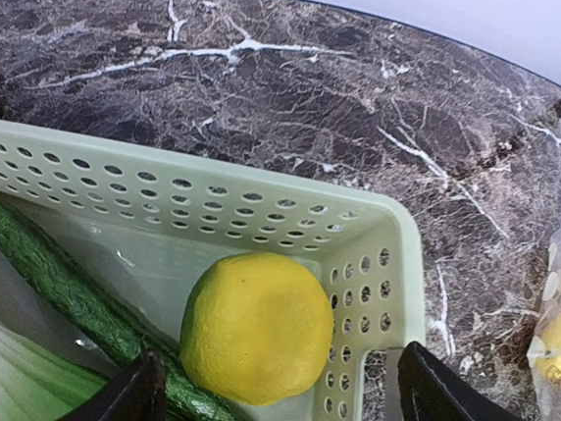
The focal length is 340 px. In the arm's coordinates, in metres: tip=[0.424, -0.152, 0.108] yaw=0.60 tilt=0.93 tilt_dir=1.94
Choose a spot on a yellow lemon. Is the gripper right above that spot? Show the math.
Yellow lemon: pixel (257, 327)
Spot straight below the gripper: (256, 360)
Offset right in the image ≈ 0.000 m
Offset up in the image ≈ 0.014 m
Image right, in the arm's axes = (cos(yaw), sin(yaw)) = (cos(0.60), sin(0.60)) = (0.825, 0.565)
Image up, in the arm's axes = (-sin(yaw), cos(yaw)) = (-0.565, 0.825)
Move = offset right * image right + offset up * image up = 0.000 * (0.825, 0.565) + 0.014 * (-0.565, 0.825) = (-0.008, 0.012) m
New position = tip + move = (0.424, -0.152) + (-0.008, 0.012) = (0.416, -0.140) m
Distance to move = sqrt((-0.008)^2 + 0.012^2) = 0.014 m
Lined up (within 0.02 m)? 0.014 < 0.02, so yes
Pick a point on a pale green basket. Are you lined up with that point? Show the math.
Pale green basket: pixel (168, 196)
Spot straight below the gripper: (256, 360)
Offset right in the image ≈ -0.042 m
Offset up in the image ≈ 0.068 m
Image right, in the arm's axes = (cos(yaw), sin(yaw)) = (cos(0.60), sin(0.60)) = (0.825, 0.565)
Image up, in the arm's axes = (-sin(yaw), cos(yaw)) = (-0.565, 0.825)
Move = offset right * image right + offset up * image up = -0.042 * (0.825, 0.565) + 0.068 * (-0.565, 0.825) = (-0.073, 0.032) m
New position = tip + move = (0.424, -0.152) + (-0.073, 0.032) = (0.351, -0.120) m
Distance to move = sqrt((-0.073)^2 + 0.032^2) = 0.080 m
Lined up (within 0.02 m)? 0.080 >= 0.02, so no
